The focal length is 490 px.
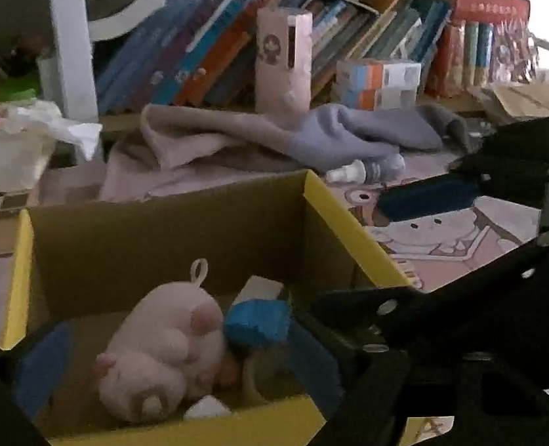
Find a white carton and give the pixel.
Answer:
[262, 286]

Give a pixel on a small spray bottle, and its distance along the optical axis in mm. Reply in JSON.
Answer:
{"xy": [366, 170], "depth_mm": 637}

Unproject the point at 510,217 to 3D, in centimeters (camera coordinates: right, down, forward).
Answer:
(31.7, -0.5, 60.0)

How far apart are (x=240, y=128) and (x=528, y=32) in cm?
67.6

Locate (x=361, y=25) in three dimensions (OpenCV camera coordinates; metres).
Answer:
(0.157, -0.328, 0.772)

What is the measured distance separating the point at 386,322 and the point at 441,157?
636 mm

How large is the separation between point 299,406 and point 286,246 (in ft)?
0.74

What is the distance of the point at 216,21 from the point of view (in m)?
0.70

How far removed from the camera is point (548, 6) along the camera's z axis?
36.90 inches

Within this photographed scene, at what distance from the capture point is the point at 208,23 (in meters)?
0.70

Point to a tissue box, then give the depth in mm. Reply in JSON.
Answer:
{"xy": [2, 155], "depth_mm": 460}

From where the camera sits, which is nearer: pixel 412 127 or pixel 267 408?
pixel 267 408

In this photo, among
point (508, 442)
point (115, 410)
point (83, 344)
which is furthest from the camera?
point (83, 344)

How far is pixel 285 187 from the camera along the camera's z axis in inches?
15.89

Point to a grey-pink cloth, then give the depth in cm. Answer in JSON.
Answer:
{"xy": [278, 142], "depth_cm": 63.2}

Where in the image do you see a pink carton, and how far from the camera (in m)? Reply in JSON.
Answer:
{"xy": [284, 60], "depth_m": 0.672}

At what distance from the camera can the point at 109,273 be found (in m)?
0.39

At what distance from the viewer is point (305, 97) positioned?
2.364 ft

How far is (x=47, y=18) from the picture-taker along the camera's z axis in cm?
74.5

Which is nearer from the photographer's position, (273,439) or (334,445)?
(334,445)

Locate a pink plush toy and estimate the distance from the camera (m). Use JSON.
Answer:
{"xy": [160, 359], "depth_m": 0.303}

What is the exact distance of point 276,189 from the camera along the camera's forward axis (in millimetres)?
402

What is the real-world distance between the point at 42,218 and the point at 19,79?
1.574ft
